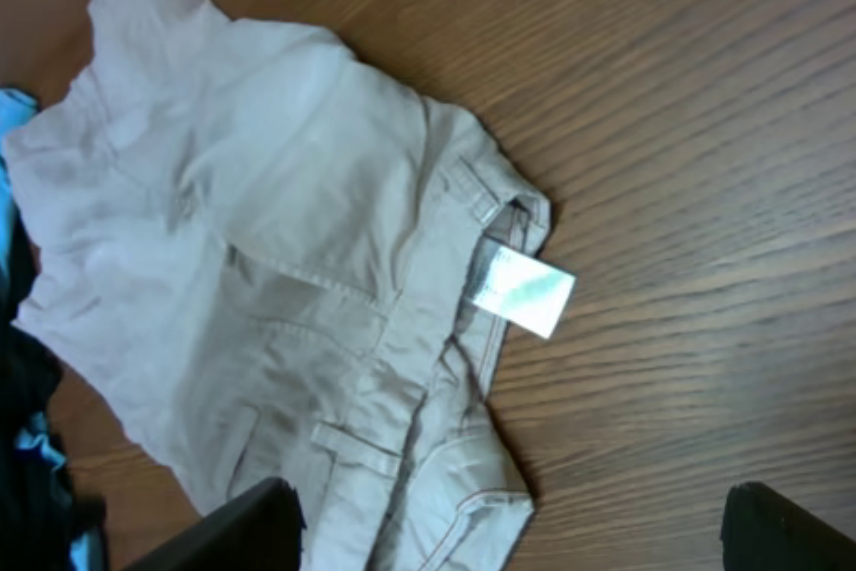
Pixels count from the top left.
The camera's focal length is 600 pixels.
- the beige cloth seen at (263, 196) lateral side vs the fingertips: left
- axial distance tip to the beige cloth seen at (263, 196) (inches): 13.3
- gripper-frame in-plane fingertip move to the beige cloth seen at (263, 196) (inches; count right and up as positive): -6.9, -1.6
